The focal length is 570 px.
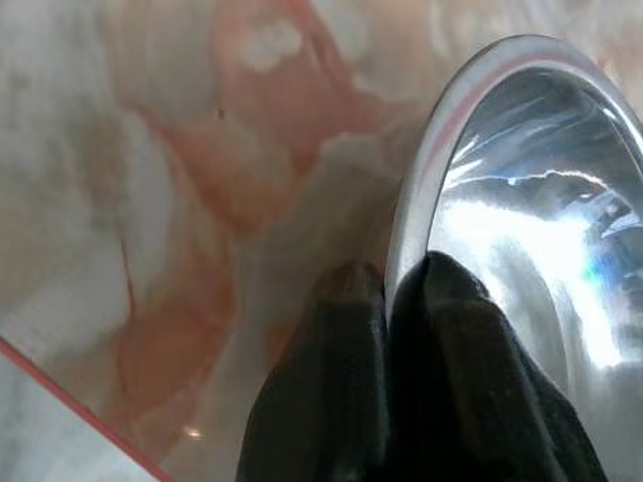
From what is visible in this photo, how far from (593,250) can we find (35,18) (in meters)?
0.171

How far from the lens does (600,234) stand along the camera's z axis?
0.182 meters

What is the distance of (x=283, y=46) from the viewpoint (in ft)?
0.508

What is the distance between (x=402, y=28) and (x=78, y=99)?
0.112m

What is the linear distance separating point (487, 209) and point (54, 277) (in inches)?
4.62

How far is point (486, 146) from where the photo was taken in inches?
6.20

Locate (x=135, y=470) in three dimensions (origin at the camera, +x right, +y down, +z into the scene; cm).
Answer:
(-3.8, 4.7, 11.6)

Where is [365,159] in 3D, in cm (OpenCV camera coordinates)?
(1.3, -2.4, 16.7)

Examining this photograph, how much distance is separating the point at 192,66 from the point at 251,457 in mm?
101

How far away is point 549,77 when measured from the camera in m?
0.144

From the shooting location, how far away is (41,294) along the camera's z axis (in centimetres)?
10.8

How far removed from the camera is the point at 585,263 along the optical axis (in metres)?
0.184

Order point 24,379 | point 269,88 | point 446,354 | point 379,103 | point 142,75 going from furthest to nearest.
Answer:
point 379,103 > point 269,88 > point 142,75 > point 24,379 > point 446,354

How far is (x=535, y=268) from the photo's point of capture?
0.180 m

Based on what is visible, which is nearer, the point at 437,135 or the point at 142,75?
the point at 437,135

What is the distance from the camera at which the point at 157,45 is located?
0.131 metres

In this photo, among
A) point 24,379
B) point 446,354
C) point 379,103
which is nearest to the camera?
point 446,354

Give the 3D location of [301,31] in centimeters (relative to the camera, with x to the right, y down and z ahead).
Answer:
(-0.6, -5.9, 16.0)

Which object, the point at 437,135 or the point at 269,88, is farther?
the point at 269,88

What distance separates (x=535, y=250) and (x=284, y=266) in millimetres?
85

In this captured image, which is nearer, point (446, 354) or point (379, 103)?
point (446, 354)

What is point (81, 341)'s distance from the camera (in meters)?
0.111

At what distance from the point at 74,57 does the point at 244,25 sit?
0.046m
